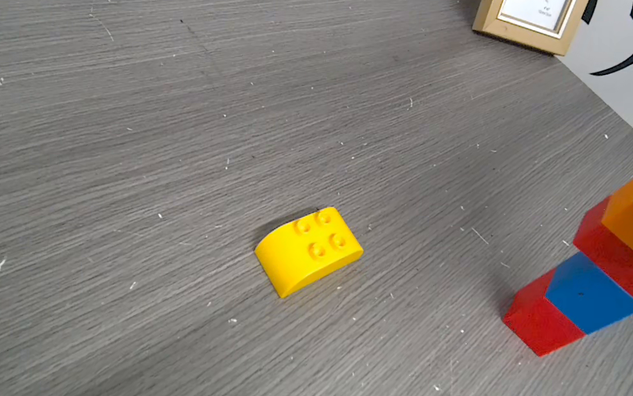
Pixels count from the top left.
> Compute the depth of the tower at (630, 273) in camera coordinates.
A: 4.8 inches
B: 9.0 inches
B: 9.0 inches
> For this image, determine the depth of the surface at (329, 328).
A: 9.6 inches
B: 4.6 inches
A: 9.6 inches
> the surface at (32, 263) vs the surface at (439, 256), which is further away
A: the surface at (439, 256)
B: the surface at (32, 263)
A: the surface at (439, 256)
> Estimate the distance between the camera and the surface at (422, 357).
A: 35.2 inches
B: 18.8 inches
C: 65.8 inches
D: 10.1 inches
D: 10.1 inches
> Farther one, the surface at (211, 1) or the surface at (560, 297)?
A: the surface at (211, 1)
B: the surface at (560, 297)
A: the surface at (211, 1)
